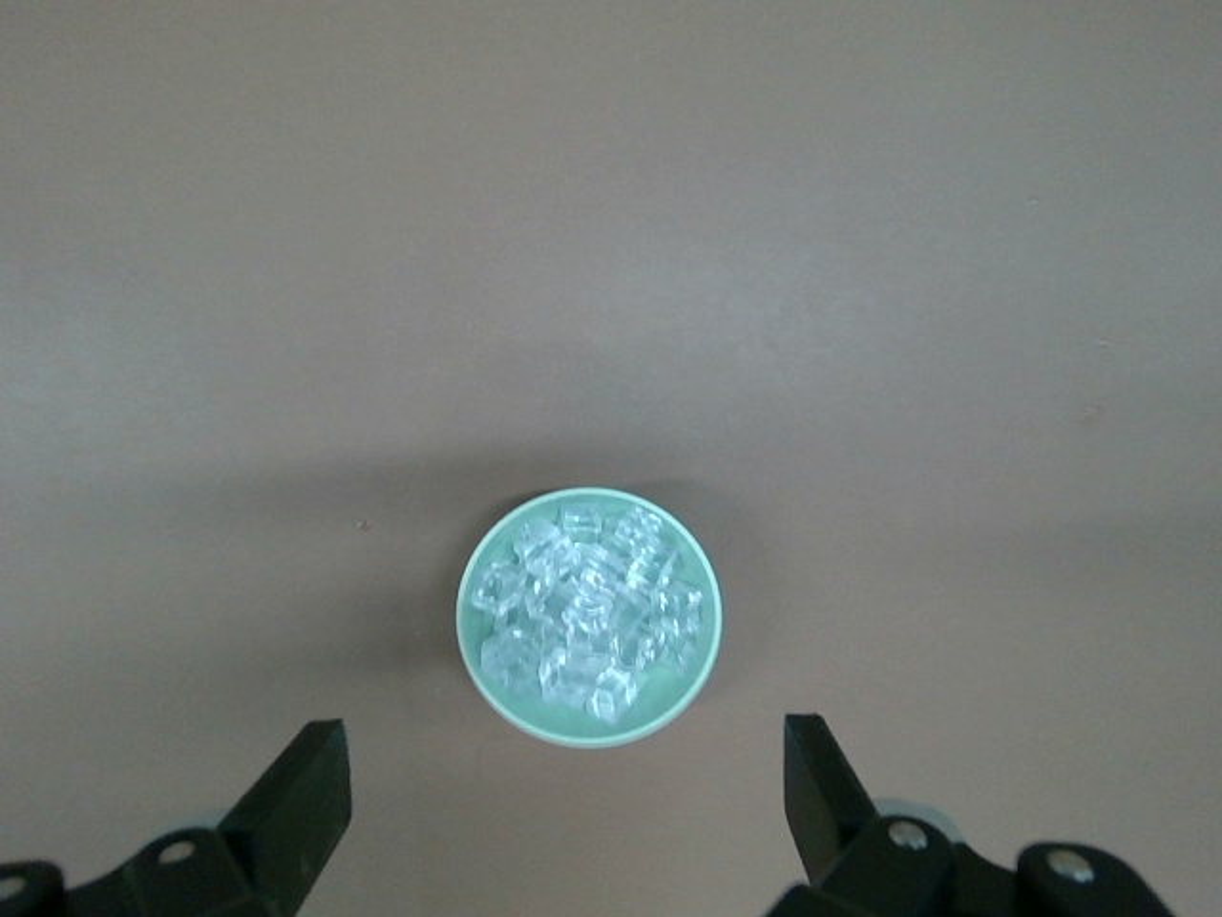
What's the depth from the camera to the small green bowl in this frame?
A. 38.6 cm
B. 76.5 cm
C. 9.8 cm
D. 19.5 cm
A.

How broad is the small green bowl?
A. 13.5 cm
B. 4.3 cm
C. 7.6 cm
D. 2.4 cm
A.

